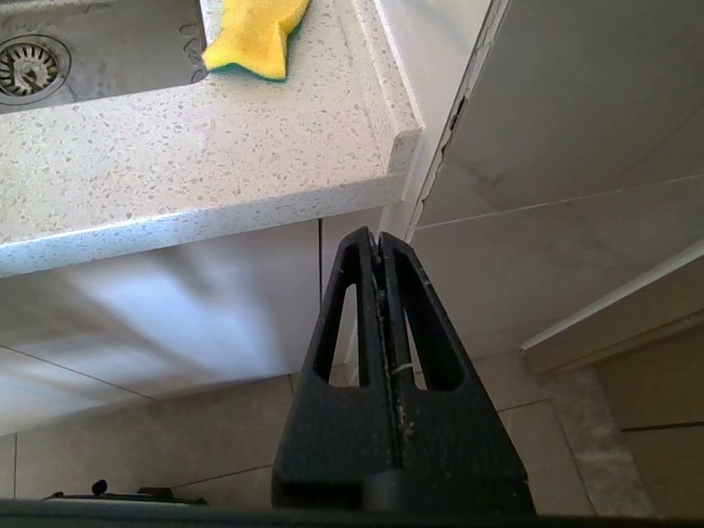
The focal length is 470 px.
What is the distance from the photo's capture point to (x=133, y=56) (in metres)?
0.67

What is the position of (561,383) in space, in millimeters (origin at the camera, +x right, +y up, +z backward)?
(532, -307, -1228)

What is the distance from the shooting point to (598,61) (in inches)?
9.08

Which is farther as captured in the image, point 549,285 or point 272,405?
point 272,405

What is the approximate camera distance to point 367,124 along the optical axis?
32.3 centimetres

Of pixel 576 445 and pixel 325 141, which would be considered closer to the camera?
pixel 325 141

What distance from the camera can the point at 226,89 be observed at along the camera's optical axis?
0.33 meters

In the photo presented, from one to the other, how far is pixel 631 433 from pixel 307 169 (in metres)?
1.15

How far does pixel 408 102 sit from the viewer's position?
0.29 meters

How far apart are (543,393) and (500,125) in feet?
3.67

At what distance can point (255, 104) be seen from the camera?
324 millimetres

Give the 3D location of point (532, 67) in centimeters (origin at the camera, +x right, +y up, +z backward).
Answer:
(8.3, 9.1, -22.2)

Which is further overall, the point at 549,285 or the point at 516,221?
the point at 549,285

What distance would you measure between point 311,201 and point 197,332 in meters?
0.39

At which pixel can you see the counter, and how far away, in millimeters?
(116, 169), 300 millimeters

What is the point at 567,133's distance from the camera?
0.29m

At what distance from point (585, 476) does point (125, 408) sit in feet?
3.65

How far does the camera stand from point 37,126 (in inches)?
12.17
